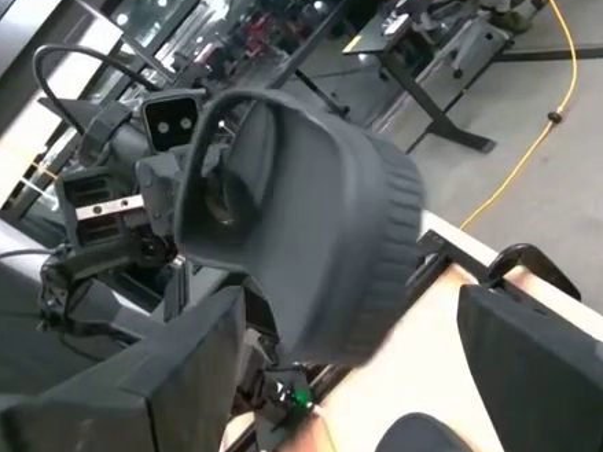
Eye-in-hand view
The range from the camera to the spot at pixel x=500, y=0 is 2.74 meters.
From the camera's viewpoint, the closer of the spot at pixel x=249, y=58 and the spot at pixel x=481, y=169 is the spot at pixel x=481, y=169.
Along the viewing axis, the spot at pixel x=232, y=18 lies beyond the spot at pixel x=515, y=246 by 2.93 meters.
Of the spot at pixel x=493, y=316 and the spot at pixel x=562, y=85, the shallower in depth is the spot at pixel x=493, y=316.
